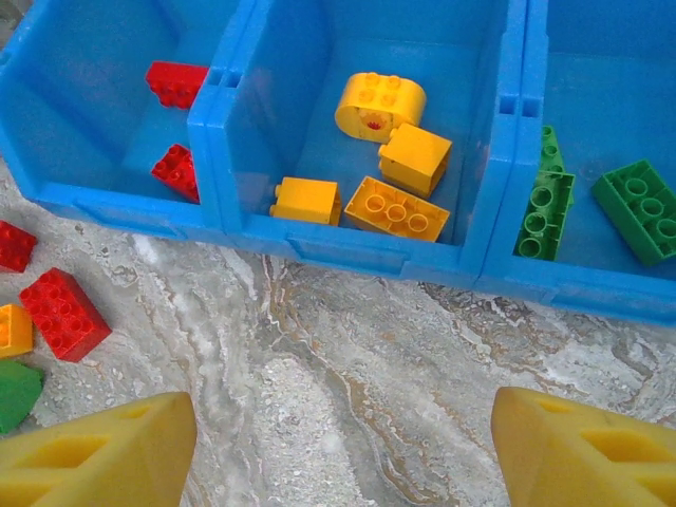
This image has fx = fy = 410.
Is the gripper's aim off the yellow brick located at (414,158) by no more than 1 in?
a) No
b) Yes

a

I need the distance between the fingertips and the red lego located at (71,326).
a) 10.2 in
b) 21.5 in

a

How far is it, along the gripper's heading, from the fingertips to the yellow lego located at (378,102)?
a) 4.7 in
b) 6.6 in
c) 13.4 in
d) 9.4 in

d

tool tip to the blue bin located at (599,78), distance please
a) 21.5 in
b) 13.8 in
c) 8.8 in
d) 5.7 in

b

